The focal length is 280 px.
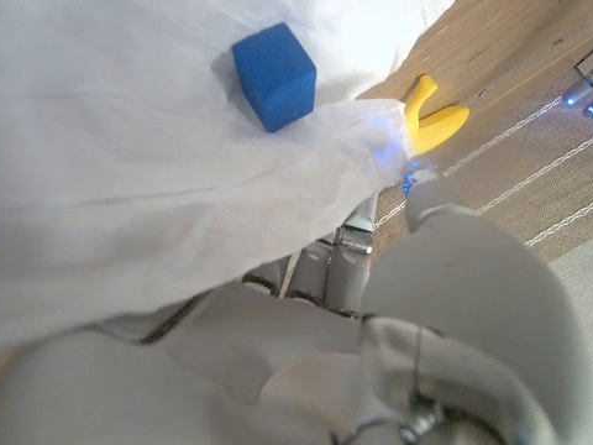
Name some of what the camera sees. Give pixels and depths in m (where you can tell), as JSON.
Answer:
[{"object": "tissue paper", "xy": [111, 186]}, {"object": "small blue block", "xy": [274, 76], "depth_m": 0.106}, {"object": "banana", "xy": [433, 118], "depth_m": 0.314}]

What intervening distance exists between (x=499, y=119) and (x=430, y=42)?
52.3 cm

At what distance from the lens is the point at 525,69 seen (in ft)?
1.22

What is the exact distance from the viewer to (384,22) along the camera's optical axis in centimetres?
14.2

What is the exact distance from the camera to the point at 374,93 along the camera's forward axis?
0.694ft

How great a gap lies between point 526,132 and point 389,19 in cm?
60.9

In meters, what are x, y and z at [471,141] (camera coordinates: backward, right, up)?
(-0.586, 0.393, 0.168)

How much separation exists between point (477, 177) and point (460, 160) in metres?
0.05

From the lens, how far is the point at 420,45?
0.19 metres

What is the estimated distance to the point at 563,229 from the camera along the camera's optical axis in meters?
0.51

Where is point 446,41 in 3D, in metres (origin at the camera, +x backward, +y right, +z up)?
(-0.201, 0.114, 0.126)

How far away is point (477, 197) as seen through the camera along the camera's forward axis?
57.0cm

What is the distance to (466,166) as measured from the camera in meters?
0.58

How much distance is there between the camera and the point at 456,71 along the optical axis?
254 mm
